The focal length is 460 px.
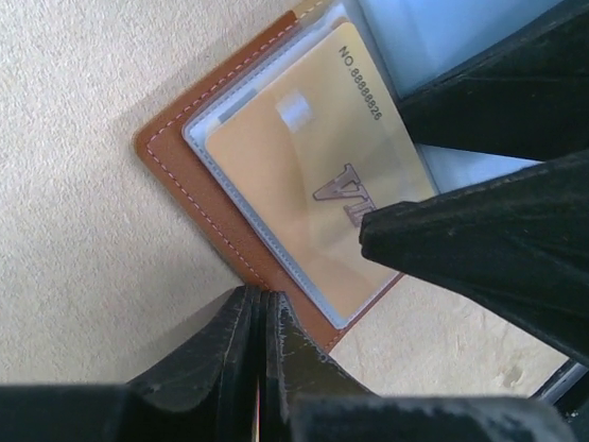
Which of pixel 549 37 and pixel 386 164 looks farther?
pixel 386 164

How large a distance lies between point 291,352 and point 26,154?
0.083 m

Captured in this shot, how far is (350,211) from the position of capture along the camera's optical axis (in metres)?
0.147

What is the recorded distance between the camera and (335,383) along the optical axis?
0.250 ft

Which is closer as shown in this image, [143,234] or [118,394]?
[118,394]

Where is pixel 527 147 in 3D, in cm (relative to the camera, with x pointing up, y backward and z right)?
(2.3, -14.0, 7.1)

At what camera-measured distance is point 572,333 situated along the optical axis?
10.5 cm

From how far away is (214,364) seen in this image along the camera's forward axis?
0.273 feet

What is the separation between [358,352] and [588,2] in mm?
134

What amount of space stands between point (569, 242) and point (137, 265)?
0.110 meters

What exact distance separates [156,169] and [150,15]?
0.133ft

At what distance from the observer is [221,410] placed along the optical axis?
0.067 m

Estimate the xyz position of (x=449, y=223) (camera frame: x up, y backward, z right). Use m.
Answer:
(-0.001, -0.101, 0.034)

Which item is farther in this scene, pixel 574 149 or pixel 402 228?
pixel 574 149

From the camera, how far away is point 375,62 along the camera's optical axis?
144 mm

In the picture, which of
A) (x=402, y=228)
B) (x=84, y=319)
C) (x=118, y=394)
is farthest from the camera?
(x=84, y=319)

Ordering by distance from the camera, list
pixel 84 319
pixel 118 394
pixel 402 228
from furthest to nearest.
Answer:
1. pixel 84 319
2. pixel 402 228
3. pixel 118 394

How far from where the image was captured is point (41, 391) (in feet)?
0.107

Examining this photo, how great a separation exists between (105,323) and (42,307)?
1.8cm

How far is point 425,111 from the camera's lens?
143 millimetres

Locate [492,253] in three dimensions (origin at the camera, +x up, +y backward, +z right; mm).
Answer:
(-7, -104, 45)

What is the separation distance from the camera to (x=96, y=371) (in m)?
0.134

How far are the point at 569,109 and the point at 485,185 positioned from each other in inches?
2.09
